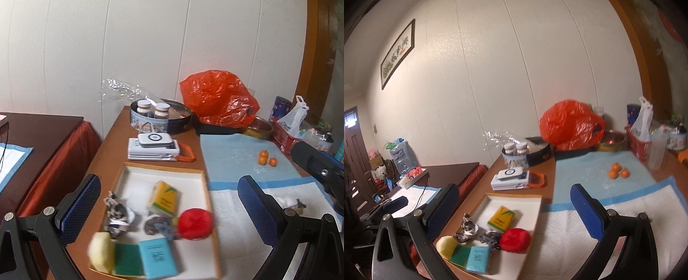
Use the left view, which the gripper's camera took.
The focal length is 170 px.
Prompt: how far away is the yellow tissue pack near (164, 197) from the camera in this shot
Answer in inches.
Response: 12.9 in

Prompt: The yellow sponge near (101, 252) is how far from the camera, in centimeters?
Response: 18.0 cm

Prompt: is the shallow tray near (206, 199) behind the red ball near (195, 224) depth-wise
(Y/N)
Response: Y

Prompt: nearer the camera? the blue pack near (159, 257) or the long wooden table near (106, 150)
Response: the blue pack

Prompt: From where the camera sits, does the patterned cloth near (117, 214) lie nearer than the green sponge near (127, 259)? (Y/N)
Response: N

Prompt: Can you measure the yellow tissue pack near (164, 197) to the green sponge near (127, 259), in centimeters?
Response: 15.2 cm

